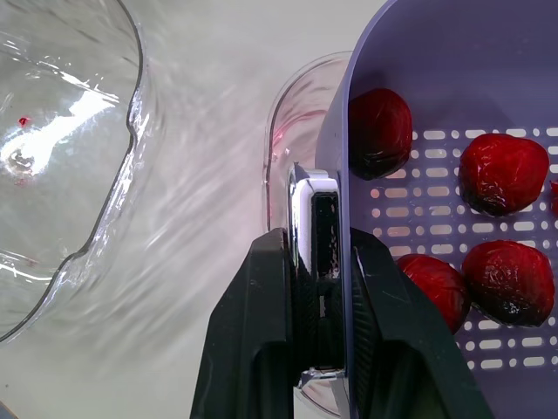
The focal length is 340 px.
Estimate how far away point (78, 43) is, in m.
0.20
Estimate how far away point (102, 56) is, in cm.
19.9
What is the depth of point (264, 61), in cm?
21.3
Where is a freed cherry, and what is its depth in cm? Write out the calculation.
Location: (502, 168)
Edge pixels: (493, 214), (510, 135)
Size in the image = sqrt((510 - 493)^2 + (214 - 135)^2) = 81 px
Physical size: about 3.2 cm
Depth = focal length * physical size / size in the image = 340 * 3.2 / 81 = 13.4 cm
